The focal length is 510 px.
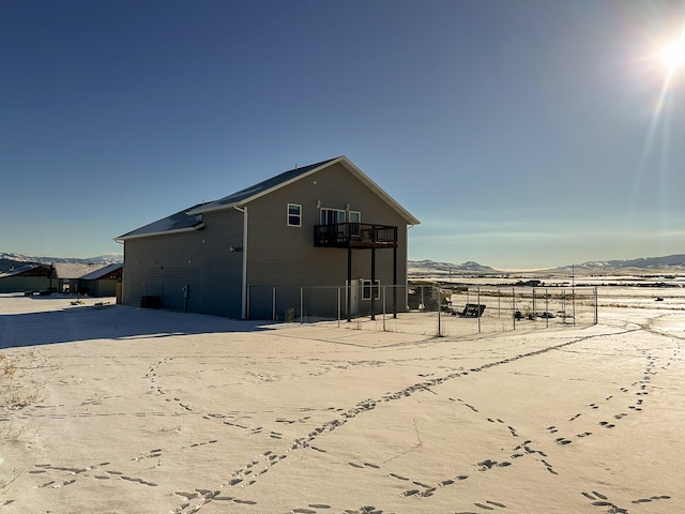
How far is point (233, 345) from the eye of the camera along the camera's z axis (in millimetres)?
15117

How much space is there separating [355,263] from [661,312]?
20526 mm

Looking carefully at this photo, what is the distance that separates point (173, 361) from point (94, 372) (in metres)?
1.91

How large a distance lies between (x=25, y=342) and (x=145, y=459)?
41.1ft

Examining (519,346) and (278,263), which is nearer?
(519,346)

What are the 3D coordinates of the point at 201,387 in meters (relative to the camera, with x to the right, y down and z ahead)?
(-2.56, 2.37, 9.26)

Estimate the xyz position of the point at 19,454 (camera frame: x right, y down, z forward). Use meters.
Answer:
(-3.57, 2.18, 5.62)

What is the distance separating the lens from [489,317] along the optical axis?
2820 centimetres

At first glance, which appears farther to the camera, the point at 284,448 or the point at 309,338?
the point at 309,338

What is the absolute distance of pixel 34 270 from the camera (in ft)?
179

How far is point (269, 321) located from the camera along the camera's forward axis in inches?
896

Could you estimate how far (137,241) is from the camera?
32281 millimetres

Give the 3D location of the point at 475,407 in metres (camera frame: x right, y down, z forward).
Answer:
(2.10, 2.37, 8.01)

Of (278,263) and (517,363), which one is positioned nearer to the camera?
(517,363)

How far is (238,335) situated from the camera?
1770 cm

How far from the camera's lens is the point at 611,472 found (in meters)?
5.40

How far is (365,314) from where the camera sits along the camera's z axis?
28.0 metres

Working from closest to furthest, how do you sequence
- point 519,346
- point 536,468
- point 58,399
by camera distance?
point 536,468
point 58,399
point 519,346

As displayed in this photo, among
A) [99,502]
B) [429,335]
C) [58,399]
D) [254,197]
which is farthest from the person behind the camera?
[254,197]

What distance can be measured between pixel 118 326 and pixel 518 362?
16042 millimetres

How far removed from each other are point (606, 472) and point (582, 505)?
1.01 metres

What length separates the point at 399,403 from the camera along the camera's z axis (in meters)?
8.17

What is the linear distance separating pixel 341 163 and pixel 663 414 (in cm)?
2103
